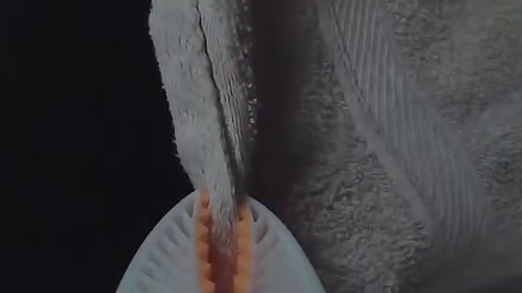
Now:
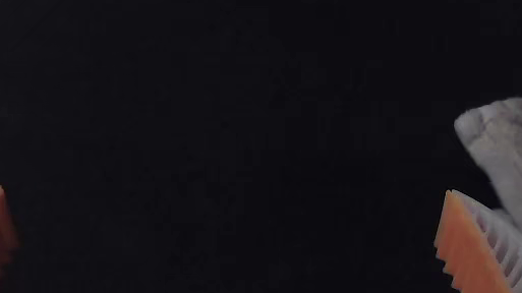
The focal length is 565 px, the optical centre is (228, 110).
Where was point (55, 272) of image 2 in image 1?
out of view
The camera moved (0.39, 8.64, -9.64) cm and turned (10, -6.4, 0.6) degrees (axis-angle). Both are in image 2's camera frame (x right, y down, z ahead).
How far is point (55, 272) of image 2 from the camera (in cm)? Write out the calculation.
In image 1: out of view, so can't triangulate
Estimated depth: about 19.6 cm
